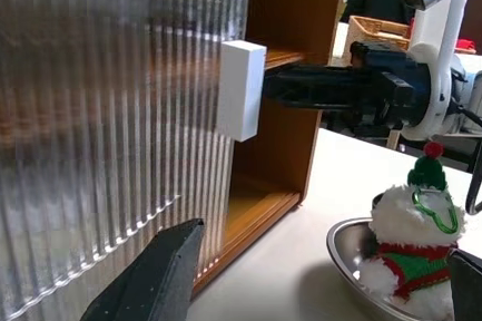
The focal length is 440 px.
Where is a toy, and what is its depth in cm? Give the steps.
Pixel: (417, 223)
Opposite edges: (370, 224), (460, 235)
Size in the image = sqrt((460 - 370)^2 + (235 - 224)^2) = 91 px
True size ≈ 6.6 cm
Distance = focal length * true size / size in the image = 440 * 6.6 / 91 = 31.9 cm
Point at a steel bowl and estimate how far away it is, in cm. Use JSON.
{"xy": [351, 237], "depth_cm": 38.9}
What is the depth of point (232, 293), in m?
0.355
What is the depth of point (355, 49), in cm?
30.5
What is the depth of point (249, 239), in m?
0.394
